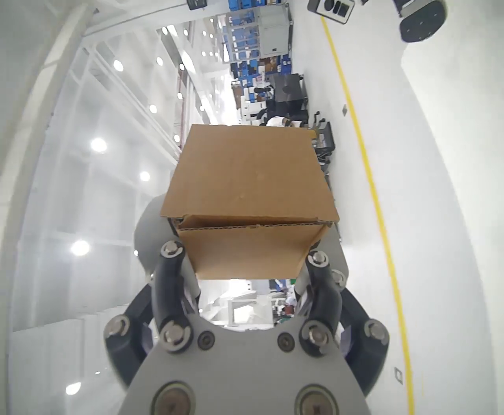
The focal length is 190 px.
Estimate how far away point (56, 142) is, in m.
4.139
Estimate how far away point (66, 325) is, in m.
3.771
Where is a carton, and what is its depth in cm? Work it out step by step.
Pixel: (252, 184)
Edges: (163, 201), (334, 201)
Size in the image = 334 - 163 = 171 px
Real size: about 8.3 cm
Depth = focal length * real size / size in the image = 190 * 8.3 / 171 = 9.2 cm
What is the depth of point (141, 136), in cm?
660.9
